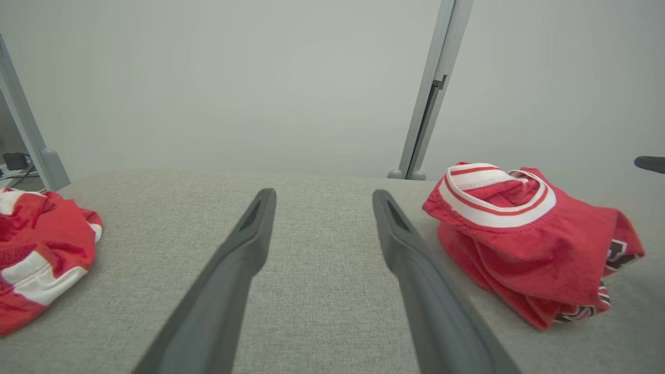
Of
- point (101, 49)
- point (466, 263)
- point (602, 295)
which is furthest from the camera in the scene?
point (101, 49)

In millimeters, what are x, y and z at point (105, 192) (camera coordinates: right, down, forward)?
(-308, 17, 338)

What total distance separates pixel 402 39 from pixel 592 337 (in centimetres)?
58.5

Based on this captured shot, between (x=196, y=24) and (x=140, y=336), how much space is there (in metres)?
0.604

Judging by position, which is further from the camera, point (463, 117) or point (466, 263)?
point (463, 117)

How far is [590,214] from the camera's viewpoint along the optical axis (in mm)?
196

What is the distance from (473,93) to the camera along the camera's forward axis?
0.634 meters

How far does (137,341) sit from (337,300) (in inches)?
5.86

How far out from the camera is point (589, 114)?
0.655m

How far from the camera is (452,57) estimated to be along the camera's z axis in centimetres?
59.4

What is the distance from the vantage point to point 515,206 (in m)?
0.210

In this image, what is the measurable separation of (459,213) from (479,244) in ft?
0.132

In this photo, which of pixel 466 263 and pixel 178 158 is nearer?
pixel 466 263

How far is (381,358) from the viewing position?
17.8cm

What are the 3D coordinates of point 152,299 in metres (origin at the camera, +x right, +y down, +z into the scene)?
(-0.145, 0.097, 0.201)

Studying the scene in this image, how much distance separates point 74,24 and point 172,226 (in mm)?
620

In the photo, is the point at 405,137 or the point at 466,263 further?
the point at 405,137

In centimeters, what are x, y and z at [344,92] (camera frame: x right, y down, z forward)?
(3.1, -21.5, 62.5)

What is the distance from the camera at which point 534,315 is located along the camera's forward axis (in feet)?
0.663

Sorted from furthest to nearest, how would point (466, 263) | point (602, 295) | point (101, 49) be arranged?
point (101, 49)
point (466, 263)
point (602, 295)

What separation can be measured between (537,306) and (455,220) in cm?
9.2

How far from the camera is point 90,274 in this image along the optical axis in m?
0.217

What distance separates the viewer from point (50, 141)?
669mm
